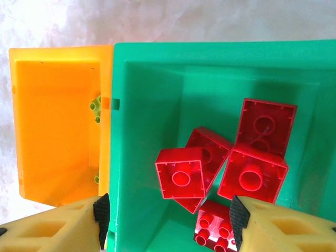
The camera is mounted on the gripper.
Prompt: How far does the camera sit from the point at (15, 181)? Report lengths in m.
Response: 0.377 m

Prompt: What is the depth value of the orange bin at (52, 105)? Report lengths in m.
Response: 0.206 m

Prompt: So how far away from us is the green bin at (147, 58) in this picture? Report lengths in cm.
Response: 10.8 cm

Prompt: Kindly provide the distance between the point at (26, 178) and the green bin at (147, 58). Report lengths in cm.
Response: 17.8 cm

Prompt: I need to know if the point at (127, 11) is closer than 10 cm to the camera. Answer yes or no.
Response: no

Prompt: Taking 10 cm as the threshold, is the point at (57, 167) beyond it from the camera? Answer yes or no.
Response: yes

